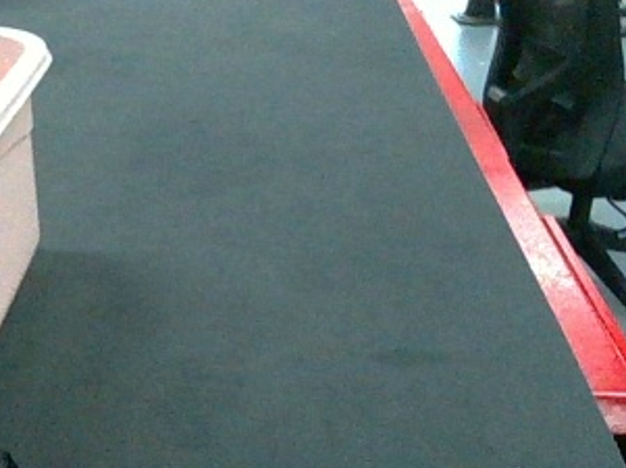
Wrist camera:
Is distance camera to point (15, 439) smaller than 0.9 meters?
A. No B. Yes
B.
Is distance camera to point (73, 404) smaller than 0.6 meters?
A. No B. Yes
B.
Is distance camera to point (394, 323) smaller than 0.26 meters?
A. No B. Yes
A.
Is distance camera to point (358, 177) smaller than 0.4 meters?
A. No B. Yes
A.
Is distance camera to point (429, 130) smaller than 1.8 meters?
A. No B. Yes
B.
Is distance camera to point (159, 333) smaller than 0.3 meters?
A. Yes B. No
B.
